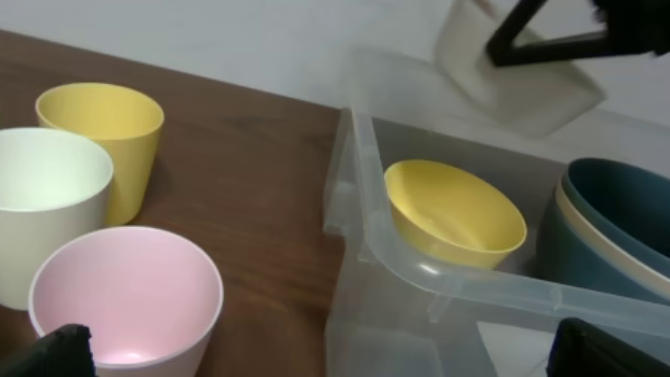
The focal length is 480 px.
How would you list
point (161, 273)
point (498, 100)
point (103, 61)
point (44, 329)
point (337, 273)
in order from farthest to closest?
point (103, 61), point (337, 273), point (498, 100), point (161, 273), point (44, 329)

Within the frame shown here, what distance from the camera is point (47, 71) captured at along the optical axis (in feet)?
1.615

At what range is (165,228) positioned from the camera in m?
0.354

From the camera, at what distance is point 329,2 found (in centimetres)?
54.2

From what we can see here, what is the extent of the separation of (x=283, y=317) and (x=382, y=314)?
0.121 metres

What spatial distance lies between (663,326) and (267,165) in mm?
343

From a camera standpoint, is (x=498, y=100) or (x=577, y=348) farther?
(x=498, y=100)

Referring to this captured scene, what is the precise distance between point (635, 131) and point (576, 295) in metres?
0.320

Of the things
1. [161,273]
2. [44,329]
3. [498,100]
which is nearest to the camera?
[44,329]

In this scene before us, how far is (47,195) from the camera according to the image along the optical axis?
0.916ft

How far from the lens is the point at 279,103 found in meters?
0.587

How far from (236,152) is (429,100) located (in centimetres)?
19.0

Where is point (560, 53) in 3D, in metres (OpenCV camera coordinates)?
(0.116, -0.070, 0.250)

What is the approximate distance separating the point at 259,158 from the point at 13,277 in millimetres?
260

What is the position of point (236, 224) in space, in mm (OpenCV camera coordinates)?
(-79, 29, 380)

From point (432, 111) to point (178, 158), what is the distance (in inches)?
9.14

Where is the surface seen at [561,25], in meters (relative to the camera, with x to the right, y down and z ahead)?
(0.266, -0.192, 0.568)

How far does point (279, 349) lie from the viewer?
0.971 ft

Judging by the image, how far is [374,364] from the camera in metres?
0.236

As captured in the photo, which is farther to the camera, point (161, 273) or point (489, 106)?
point (489, 106)

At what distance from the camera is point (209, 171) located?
1.407 feet

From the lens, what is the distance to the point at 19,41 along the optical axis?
0.530 meters

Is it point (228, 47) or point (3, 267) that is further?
point (228, 47)
